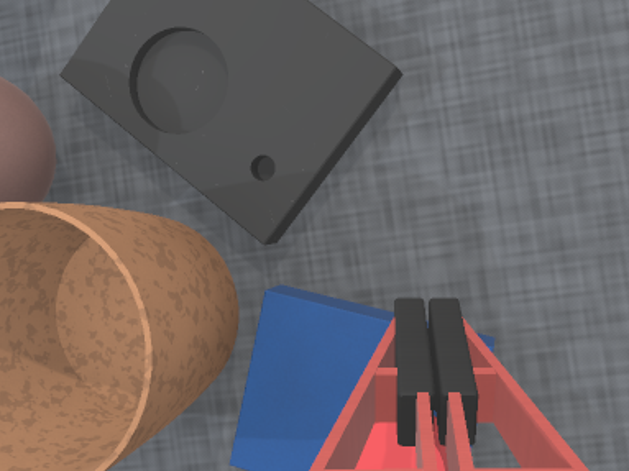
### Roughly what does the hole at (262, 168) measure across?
8 mm

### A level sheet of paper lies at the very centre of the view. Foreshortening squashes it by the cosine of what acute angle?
16 degrees

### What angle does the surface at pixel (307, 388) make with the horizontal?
0 degrees

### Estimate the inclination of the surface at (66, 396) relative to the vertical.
6 degrees

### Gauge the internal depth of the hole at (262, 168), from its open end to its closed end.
6 mm

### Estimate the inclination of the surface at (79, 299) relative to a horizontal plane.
0 degrees

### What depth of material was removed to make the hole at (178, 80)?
5 mm

